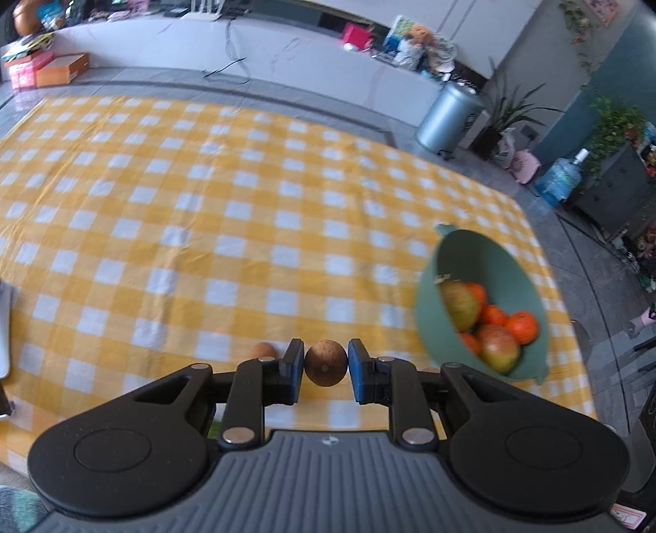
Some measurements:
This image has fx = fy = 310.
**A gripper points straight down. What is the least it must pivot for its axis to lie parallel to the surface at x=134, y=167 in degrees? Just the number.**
90

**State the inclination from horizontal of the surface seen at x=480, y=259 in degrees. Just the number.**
72

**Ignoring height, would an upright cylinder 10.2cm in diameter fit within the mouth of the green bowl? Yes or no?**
yes

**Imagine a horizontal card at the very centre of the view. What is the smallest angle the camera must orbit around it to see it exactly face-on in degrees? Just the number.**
39

